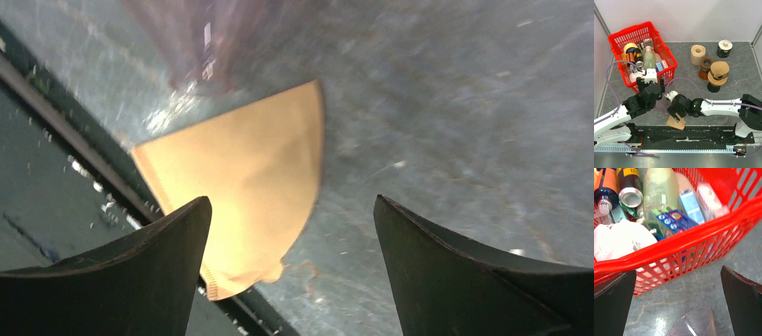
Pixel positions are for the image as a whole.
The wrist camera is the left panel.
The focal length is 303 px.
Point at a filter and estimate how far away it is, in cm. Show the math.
Pixel: (244, 175)
Opposite edges: (223, 114), (283, 272)
Size in the image = sqrt((283 - 223)^2 + (272 - 114)^2) = 169 px
Real size ≈ 10.8 cm
Depth = focal length * real size / size in the image = 303 * 10.8 / 169 = 19.4 cm
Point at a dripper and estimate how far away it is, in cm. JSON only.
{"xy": [204, 49], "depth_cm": 16.6}
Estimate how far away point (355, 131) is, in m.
0.17
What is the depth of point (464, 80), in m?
0.17
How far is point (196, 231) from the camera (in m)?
0.13
